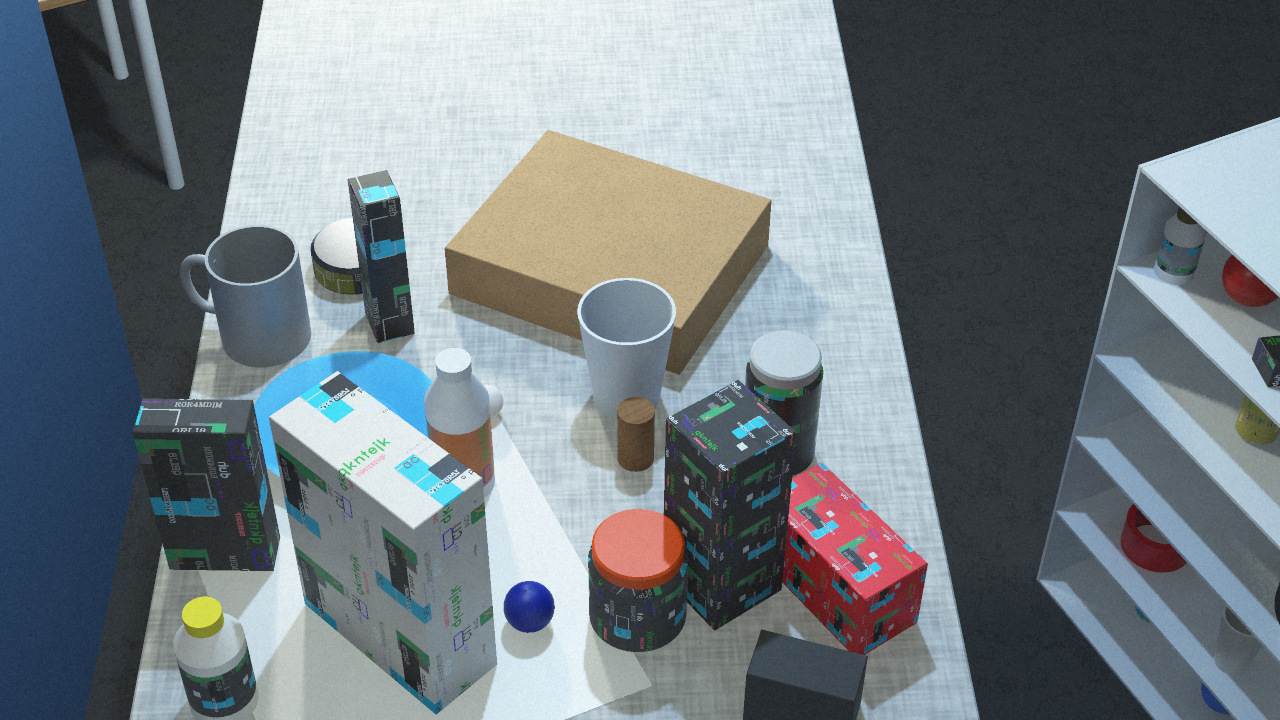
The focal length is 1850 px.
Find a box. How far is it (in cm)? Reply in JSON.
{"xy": [388, 539], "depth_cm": 136.6}
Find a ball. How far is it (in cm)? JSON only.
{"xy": [529, 606], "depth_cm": 151.7}
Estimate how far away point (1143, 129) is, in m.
3.55
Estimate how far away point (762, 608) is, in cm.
156.6
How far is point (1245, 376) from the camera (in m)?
2.18
